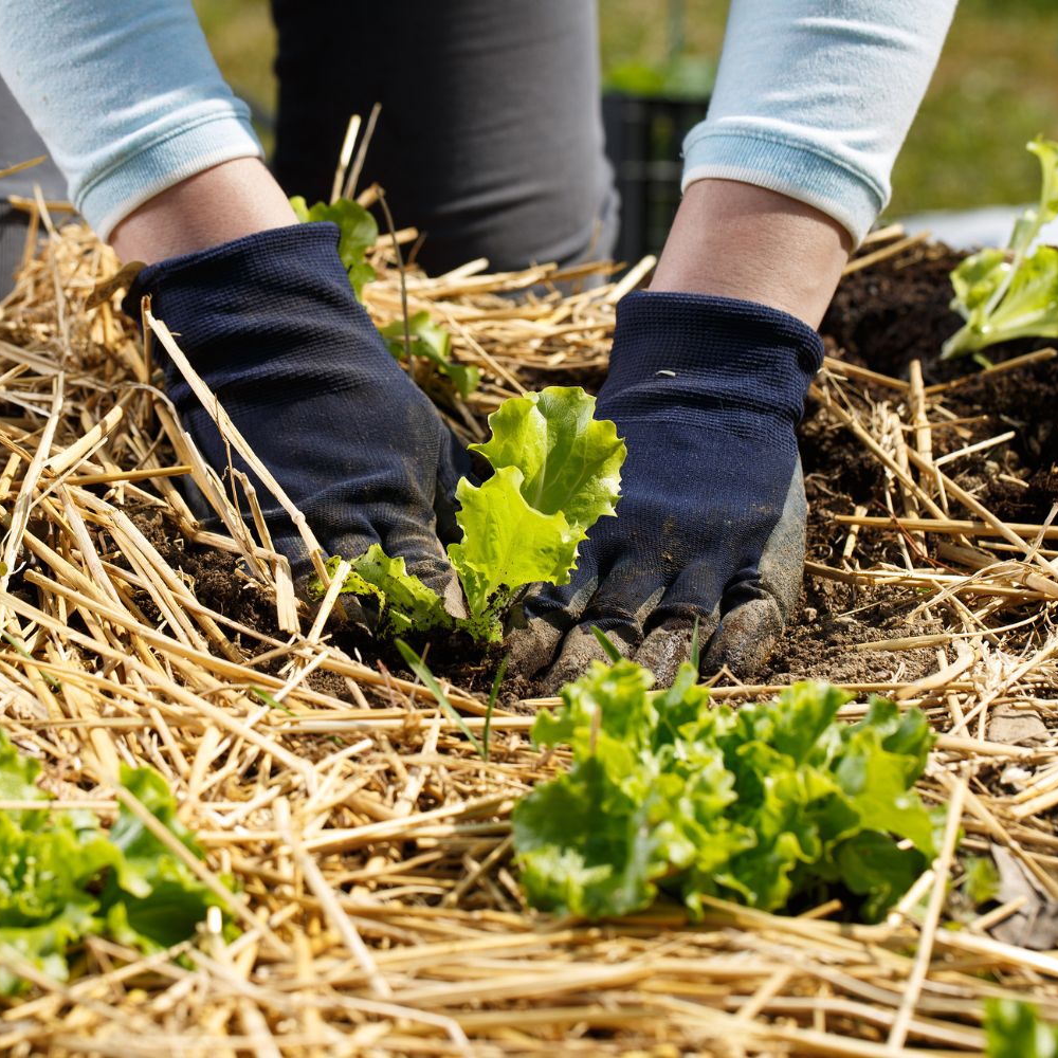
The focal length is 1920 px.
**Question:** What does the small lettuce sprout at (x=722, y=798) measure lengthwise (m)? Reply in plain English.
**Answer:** The overall length of the small lettuce sprout at (x=722, y=798) works out to 0.127 meters.

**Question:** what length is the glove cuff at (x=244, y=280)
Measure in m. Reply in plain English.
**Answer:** Measured end to end, the glove cuff at (x=244, y=280) is approximately 0.094 meters.

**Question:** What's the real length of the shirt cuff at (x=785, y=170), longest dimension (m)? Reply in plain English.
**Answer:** Taking its longest dimension, the shirt cuff at (x=785, y=170) measures about 0.088 meters.

